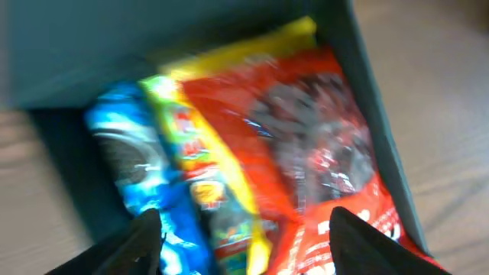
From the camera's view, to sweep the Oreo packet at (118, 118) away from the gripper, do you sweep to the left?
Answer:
Yes
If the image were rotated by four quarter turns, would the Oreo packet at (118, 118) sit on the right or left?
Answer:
Left
